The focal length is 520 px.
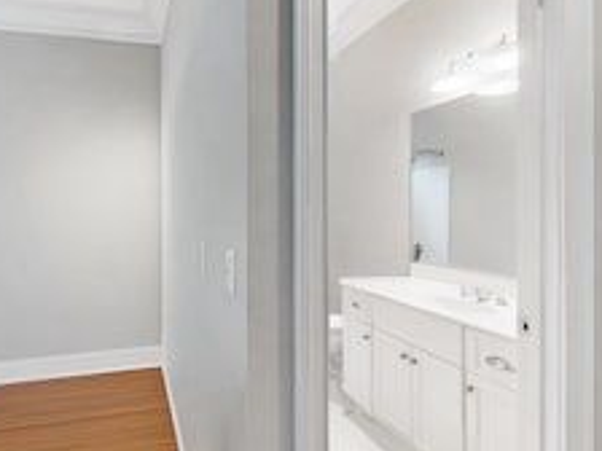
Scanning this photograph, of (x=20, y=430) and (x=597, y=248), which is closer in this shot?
(x=597, y=248)

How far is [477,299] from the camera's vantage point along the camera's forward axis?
2.82m

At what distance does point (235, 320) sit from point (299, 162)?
0.45 m

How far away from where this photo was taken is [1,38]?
3565mm

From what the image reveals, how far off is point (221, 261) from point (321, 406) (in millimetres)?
507

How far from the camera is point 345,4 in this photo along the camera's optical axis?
12.8ft

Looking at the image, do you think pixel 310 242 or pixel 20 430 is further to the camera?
pixel 20 430

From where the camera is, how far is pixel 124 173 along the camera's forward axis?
4.00 m

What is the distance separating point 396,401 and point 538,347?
4.16 feet

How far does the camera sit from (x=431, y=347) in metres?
2.42

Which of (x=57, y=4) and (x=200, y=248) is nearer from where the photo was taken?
(x=200, y=248)

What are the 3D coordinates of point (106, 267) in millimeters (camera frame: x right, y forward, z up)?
(-1579, 3968, -313)

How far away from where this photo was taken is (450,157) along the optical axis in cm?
325

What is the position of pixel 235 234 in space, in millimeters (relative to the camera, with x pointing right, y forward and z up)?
(-181, 1293, -19)

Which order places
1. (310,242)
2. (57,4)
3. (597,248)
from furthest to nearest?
1. (57,4)
2. (597,248)
3. (310,242)

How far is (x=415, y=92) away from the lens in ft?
11.4

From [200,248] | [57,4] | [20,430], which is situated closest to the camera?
[200,248]

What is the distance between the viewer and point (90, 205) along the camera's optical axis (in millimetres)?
3888

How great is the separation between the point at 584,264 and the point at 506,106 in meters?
1.47

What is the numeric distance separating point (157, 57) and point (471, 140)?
2.55 m

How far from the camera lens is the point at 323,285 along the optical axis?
1.22 m

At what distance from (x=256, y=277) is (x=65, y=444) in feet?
7.62

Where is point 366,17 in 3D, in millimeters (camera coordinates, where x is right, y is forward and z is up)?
(441, 3829, 1557)
